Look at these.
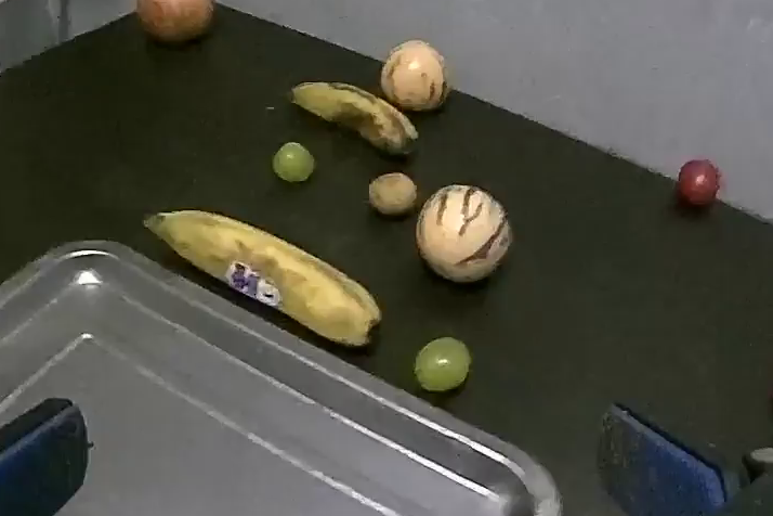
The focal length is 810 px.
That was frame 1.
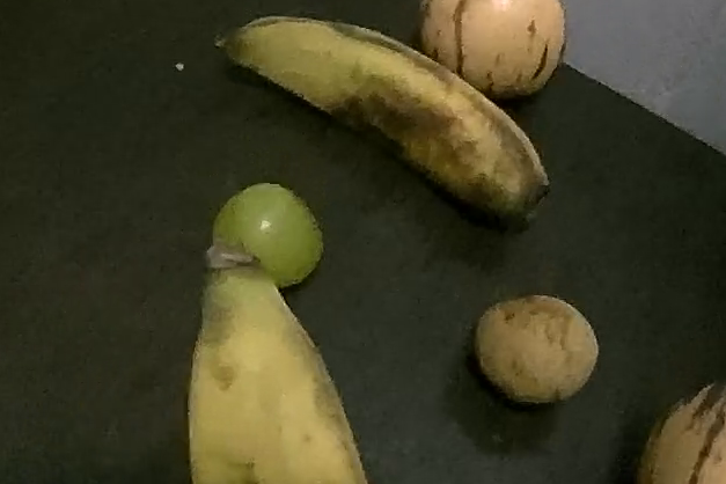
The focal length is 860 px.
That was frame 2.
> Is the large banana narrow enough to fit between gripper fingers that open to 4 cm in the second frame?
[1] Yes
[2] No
[1]
